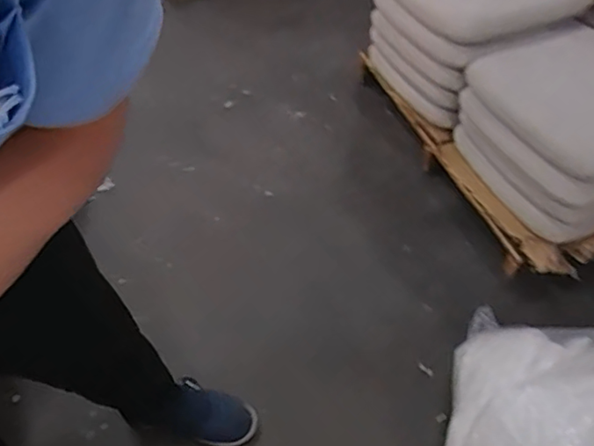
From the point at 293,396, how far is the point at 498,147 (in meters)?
0.758

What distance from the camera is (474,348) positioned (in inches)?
46.63

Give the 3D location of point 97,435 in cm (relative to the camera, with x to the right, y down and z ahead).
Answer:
(-42.6, 45.2, 118.2)

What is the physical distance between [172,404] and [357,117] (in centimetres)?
112.6

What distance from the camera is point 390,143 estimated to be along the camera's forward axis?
70.27 inches

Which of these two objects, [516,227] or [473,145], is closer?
[516,227]

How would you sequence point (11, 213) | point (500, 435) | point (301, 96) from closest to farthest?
point (11, 213) < point (500, 435) < point (301, 96)

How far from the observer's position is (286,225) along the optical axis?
1.605 meters

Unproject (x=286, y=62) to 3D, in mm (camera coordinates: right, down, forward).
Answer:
(-35, -583, 2061)

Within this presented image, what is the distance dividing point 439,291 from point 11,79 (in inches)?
48.80

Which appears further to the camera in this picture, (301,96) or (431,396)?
(301,96)

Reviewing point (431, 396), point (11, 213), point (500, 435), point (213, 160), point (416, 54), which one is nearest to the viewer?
point (11, 213)

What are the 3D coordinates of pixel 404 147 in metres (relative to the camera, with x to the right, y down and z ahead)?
(0.335, -0.234, 1.745)

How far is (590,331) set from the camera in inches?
41.15

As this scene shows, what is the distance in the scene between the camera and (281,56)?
2.118 metres

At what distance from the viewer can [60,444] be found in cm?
113.7

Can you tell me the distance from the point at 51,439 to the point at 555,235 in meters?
1.172

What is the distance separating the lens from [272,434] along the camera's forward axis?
1.191m

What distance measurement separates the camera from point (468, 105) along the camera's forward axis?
4.549ft

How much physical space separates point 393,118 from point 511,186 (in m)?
0.579

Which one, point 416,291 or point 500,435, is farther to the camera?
point 416,291

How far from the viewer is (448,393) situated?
3.831 ft

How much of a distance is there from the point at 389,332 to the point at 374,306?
0.296 feet
